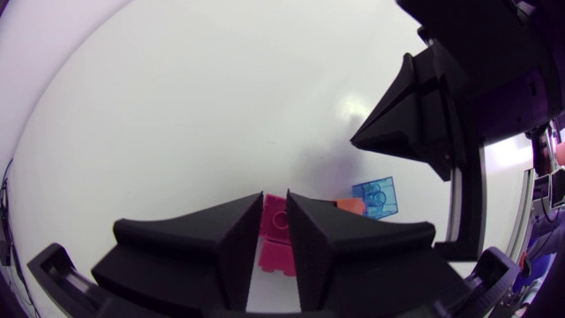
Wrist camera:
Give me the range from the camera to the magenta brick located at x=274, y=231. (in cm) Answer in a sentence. The z-distance from the camera to the magenta brick located at x=274, y=231 is 15.2 cm.
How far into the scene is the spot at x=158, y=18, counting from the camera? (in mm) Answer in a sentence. The distance between the lens and the spot at x=158, y=18 is 224 mm.
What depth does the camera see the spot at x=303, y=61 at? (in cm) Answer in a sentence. The spot at x=303, y=61 is at a depth of 19.8 cm.
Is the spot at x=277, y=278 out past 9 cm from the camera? yep
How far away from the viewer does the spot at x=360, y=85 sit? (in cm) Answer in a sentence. In camera coordinates, the spot at x=360, y=85 has a depth of 19.1 cm.
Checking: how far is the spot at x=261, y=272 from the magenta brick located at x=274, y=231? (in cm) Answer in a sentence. distance from the spot at x=261, y=272 to the magenta brick located at x=274, y=231 is roughly 3.7 cm
